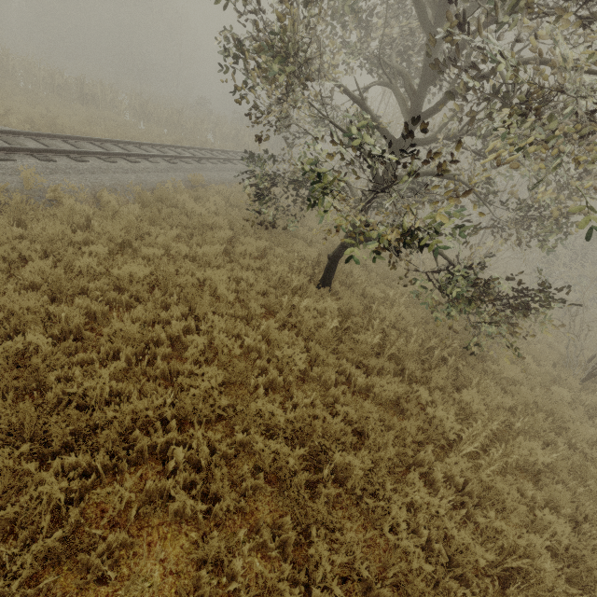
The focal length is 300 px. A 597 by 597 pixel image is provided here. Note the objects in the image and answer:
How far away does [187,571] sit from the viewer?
3016 millimetres

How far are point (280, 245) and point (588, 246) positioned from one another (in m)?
15.6

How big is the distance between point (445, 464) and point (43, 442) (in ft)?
18.8

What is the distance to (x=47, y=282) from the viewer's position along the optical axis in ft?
17.8

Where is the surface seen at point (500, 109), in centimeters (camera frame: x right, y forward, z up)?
(308, 456, 288)

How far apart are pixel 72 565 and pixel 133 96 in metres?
27.4

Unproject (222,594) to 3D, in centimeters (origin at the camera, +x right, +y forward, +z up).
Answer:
(-75, 296, -294)

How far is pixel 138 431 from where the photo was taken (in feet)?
11.8

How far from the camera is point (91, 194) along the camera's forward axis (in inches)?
337

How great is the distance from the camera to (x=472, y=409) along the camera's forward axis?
19.9 feet

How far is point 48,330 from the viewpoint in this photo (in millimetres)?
4391

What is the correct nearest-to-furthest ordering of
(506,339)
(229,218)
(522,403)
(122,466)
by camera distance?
(122,466) < (506,339) < (522,403) < (229,218)

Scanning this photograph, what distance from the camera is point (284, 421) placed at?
14.4ft

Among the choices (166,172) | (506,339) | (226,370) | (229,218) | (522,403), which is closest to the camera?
(226,370)

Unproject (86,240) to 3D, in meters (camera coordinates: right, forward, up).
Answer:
(-4.84, 6.81, 1.33)

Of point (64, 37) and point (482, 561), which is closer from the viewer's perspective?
point (482, 561)

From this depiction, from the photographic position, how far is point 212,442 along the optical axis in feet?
12.9

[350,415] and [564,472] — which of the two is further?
[564,472]

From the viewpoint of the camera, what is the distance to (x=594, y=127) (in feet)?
9.62

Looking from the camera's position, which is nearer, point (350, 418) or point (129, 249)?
point (350, 418)

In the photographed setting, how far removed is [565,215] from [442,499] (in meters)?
6.58

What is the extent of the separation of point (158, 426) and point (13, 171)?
8.36m
